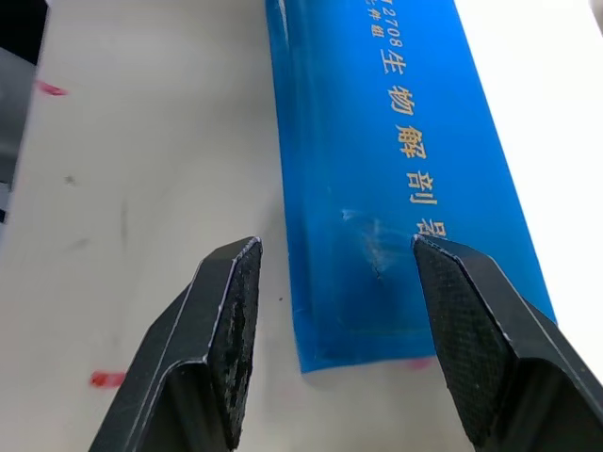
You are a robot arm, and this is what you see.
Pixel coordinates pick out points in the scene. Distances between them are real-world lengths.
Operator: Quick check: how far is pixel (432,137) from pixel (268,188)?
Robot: approximately 0.060 m
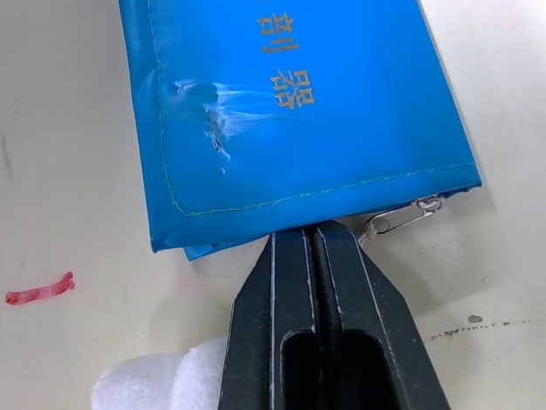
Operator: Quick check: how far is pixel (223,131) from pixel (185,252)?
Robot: approximately 0.038 m
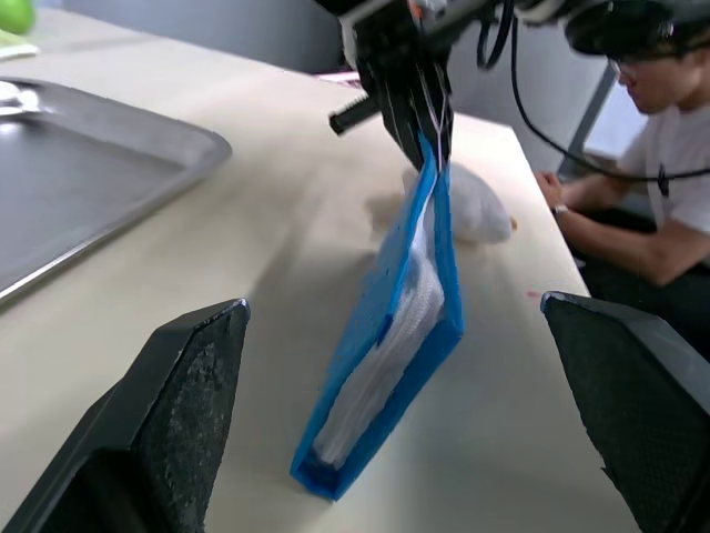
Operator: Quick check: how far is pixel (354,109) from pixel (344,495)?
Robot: approximately 0.211 m
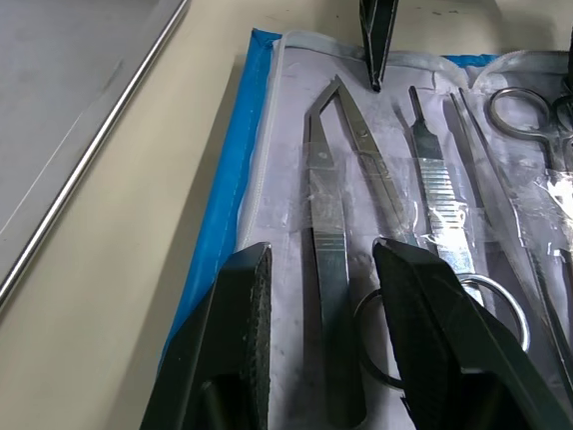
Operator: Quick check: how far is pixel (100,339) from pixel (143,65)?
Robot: approximately 0.120 m
